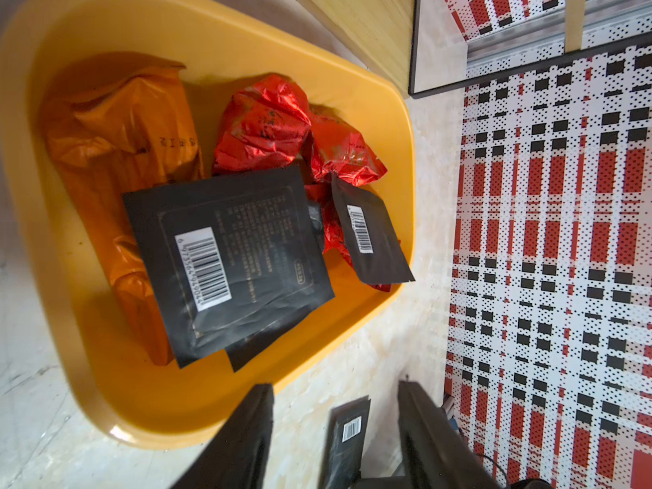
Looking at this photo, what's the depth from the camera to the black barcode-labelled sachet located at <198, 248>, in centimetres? Somewhere near 13.2 centimetres.
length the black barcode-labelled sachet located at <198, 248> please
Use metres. Estimated 0.035 metres.
